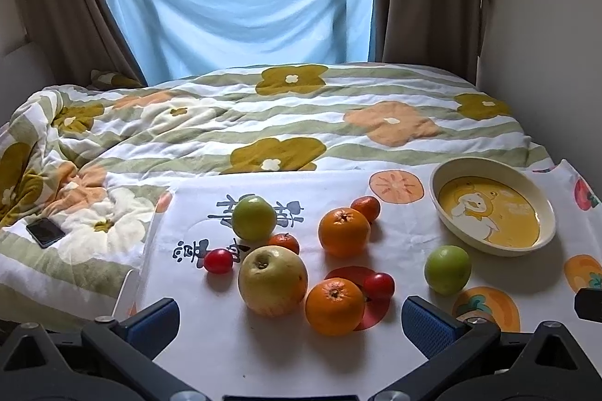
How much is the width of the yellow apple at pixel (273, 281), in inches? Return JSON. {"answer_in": 2.7}
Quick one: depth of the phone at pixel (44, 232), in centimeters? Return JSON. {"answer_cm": 74.8}
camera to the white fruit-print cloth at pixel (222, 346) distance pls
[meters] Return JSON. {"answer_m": 0.331}
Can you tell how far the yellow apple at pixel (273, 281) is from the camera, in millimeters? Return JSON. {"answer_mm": 324}
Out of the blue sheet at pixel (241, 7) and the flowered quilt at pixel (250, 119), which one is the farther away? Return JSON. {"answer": "blue sheet"}
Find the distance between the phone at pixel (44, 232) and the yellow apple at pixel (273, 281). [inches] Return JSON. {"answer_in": 30.0}
